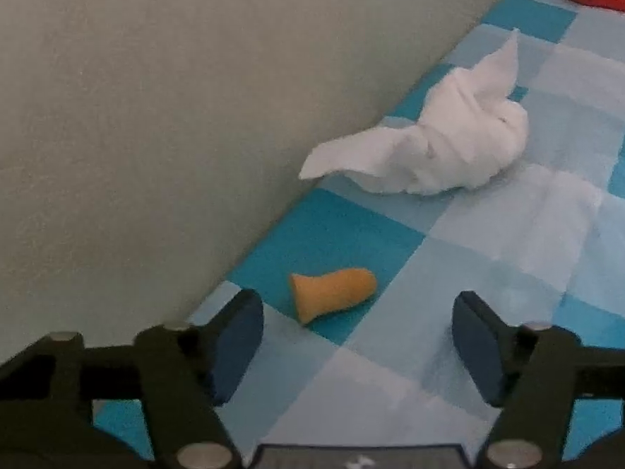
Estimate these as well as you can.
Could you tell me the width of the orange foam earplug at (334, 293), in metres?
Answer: I'd estimate 0.014 metres.
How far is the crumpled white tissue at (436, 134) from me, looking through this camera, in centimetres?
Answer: 19.7 centimetres or so.
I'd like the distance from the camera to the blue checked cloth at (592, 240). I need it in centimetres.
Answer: It's about 18.7 centimetres away.
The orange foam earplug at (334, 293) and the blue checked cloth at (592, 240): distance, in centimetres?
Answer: It's about 10.0 centimetres.
